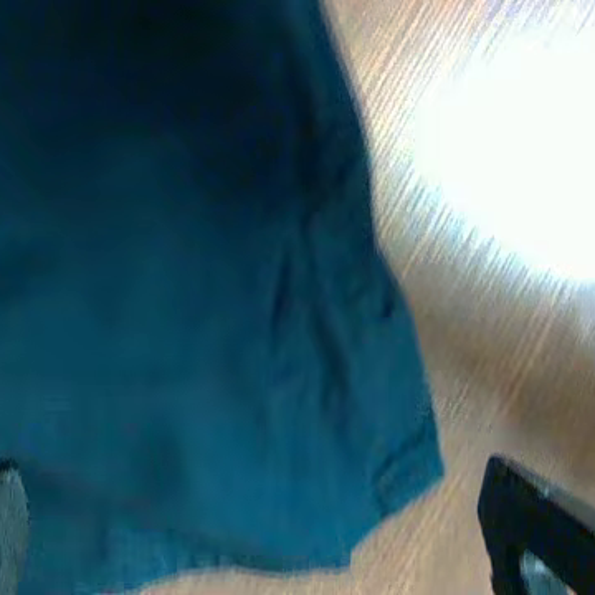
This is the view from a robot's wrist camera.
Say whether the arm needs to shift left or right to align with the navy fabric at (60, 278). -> That's left.
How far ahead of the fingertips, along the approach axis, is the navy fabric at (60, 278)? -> 104 millimeters along the approach axis.
